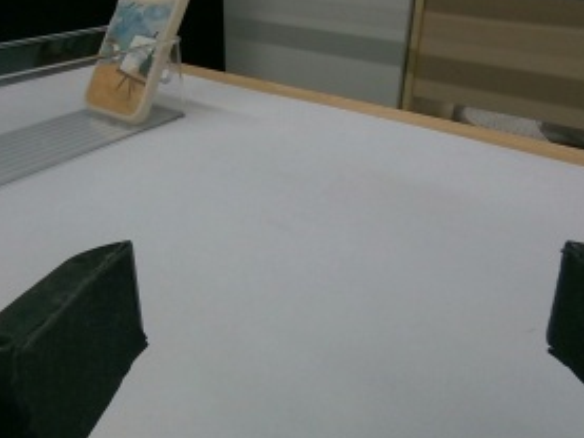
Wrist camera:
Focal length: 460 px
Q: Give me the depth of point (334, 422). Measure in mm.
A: About 175mm
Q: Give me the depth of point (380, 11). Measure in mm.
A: About 1439mm
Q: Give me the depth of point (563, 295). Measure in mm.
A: About 90mm
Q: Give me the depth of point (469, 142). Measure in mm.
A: About 407mm
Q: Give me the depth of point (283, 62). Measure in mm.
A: About 1708mm
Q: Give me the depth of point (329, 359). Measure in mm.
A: About 201mm
